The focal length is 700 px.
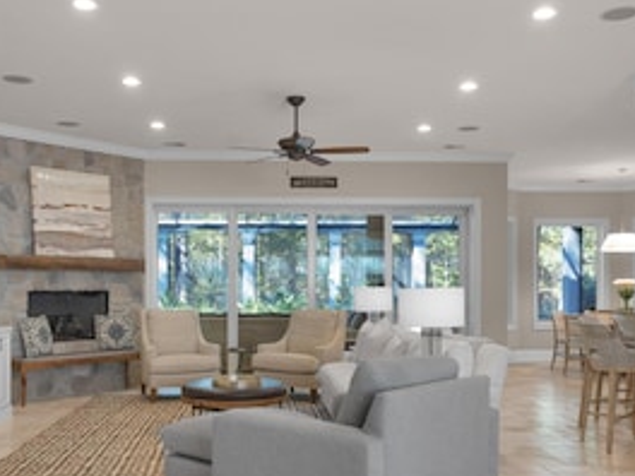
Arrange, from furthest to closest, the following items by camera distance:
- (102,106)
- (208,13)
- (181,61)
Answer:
(102,106) > (181,61) > (208,13)

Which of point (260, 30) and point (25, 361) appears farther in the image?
point (25, 361)

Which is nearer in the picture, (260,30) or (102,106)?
(260,30)

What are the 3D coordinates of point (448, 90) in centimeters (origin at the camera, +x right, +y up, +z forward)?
(108, 122, 599)

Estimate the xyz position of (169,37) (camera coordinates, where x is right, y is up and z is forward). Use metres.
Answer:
(-0.98, 1.30, 4.65)

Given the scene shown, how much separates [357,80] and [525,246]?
6.68 meters

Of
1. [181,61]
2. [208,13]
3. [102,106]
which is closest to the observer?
[208,13]

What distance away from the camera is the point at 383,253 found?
878 centimetres

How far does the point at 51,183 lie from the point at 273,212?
8.48ft

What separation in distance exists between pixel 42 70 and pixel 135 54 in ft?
2.98

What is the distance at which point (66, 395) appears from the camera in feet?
23.7

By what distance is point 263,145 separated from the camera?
7960mm

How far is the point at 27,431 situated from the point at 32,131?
10.4 feet

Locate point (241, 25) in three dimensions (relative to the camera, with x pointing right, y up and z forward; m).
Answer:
(-0.49, 1.32, 4.47)

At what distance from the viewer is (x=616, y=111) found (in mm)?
6735

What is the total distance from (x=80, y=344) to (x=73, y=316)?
334 mm

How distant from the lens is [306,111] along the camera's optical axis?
261 inches

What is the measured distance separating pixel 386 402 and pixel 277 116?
4.40 meters

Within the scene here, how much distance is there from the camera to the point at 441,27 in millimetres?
4572

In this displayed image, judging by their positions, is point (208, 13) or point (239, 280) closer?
point (208, 13)

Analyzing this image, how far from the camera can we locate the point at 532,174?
10.0 meters

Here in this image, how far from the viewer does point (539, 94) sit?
617 cm

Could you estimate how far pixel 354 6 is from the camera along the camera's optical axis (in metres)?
4.20
